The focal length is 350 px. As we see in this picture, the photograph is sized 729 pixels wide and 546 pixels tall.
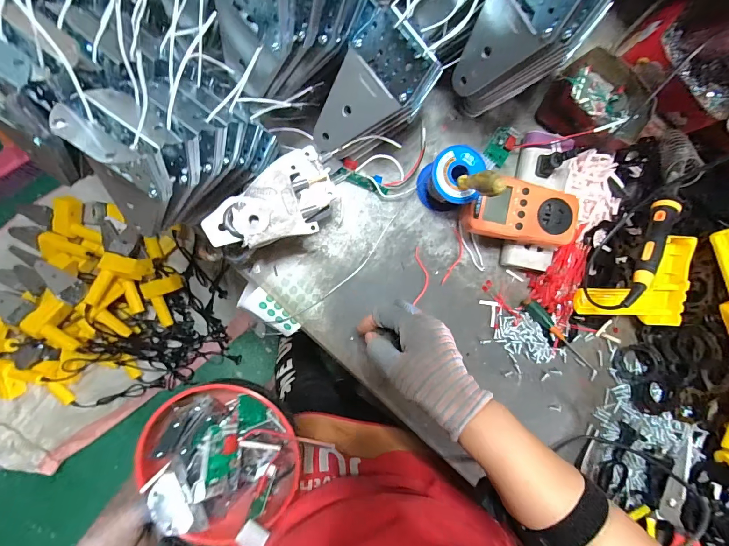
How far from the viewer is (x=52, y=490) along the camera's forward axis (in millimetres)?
1093

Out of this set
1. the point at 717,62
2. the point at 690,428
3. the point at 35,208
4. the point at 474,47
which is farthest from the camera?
the point at 35,208

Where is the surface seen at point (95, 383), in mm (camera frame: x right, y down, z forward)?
(-816, 335, 1077)

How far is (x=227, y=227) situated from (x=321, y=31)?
0.185 meters

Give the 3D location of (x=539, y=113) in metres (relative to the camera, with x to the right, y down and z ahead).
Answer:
(0.226, -0.207, 0.459)

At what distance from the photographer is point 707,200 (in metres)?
0.439

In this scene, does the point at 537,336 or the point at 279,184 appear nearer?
the point at 279,184

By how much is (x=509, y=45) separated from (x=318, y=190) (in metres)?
0.215

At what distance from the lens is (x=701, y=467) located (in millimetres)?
494

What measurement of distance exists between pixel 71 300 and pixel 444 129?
1.046 meters

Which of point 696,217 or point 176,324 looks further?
point 176,324

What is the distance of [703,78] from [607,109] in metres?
0.125

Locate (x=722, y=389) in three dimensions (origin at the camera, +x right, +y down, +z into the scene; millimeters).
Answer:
(491, 161, 487)

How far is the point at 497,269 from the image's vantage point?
0.462m

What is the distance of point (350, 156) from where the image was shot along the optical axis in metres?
0.414

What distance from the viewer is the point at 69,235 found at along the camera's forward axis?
104.3cm

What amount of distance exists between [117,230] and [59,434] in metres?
0.634

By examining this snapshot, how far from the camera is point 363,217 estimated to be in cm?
43.8

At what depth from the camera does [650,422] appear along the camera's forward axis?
477 mm

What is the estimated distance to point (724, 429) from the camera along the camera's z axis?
478 mm

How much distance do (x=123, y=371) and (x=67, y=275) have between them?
33.4cm

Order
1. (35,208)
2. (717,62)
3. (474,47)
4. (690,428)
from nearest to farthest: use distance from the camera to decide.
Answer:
(474,47) < (717,62) < (690,428) < (35,208)

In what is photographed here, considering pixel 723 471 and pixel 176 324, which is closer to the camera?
pixel 723 471
